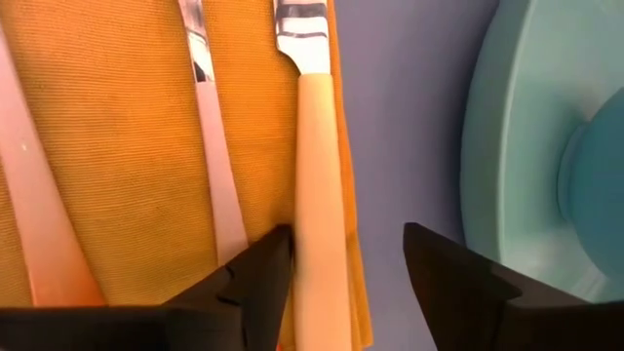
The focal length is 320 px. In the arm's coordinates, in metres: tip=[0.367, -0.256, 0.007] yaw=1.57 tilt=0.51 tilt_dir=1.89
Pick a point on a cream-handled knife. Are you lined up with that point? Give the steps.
Cream-handled knife: pixel (318, 224)
Spot straight below the gripper: (343, 233)
Gap right in the image ≈ -0.011 m
Gap up in the image ≈ 0.006 m
Image right, in the arm's axes = (cos(yaw), sin(yaw)) = (cos(1.57), sin(1.57)) = (0.001, 1.000)
Image up, in the arm's axes = (-sin(yaw), cos(yaw)) = (-1.000, 0.001)
Move = gap right × image right + gap up × image up = -0.011 × (0.001, 1.000) + 0.006 × (-1.000, 0.001) = (-0.006, -0.011) m
Goal = tip + move = (0.367, -0.256) + (-0.006, -0.011) = (0.361, -0.267) m
Distance to move = √((-0.006)² + (-0.011)²) = 0.013 m
Lined up (within 0.02 m)? 0.013 < 0.02, so yes
